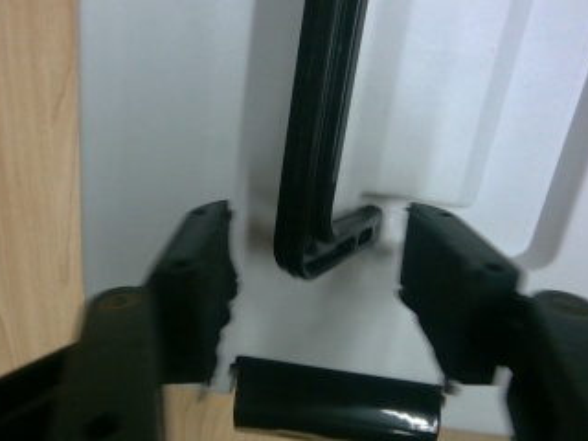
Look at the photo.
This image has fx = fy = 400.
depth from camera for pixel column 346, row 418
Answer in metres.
Roughly 0.126 m from the viewpoint.

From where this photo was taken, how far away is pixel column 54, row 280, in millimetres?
Roughly 289 mm from the viewpoint.

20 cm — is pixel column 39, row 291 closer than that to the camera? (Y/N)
N

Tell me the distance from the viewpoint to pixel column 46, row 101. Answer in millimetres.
It's about 250 mm away.

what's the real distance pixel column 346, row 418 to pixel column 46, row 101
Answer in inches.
It's about 10.1 in.

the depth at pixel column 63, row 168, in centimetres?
It's 26.4 cm away.

